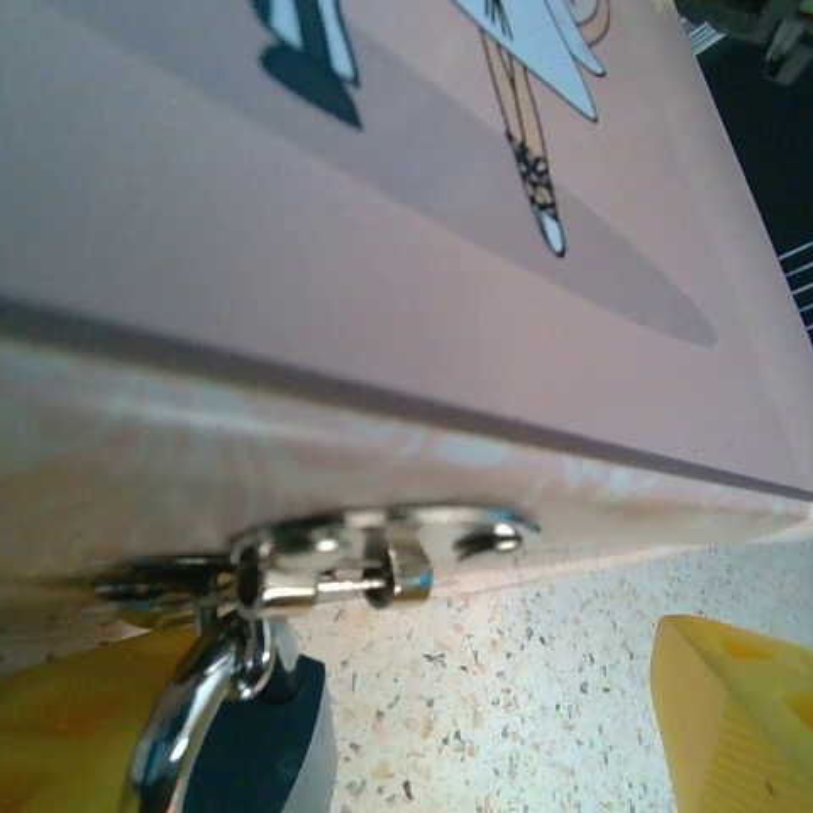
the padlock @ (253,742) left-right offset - 1.0 inches to the left
